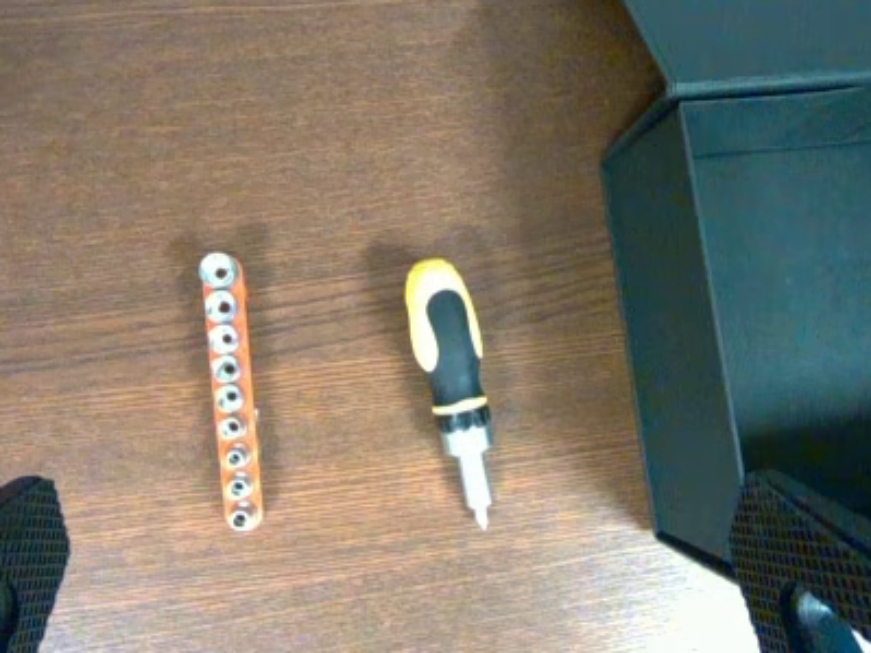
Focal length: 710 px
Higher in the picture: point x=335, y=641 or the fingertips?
In the picture, the fingertips appear higher than point x=335, y=641.
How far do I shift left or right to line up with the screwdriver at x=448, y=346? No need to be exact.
Maybe 2 centimetres right.
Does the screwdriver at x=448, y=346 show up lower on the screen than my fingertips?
No.
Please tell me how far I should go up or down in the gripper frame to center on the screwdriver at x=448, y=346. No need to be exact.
Move 9 centimetres down.
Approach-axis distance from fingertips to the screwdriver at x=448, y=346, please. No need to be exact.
About 19 centimetres.
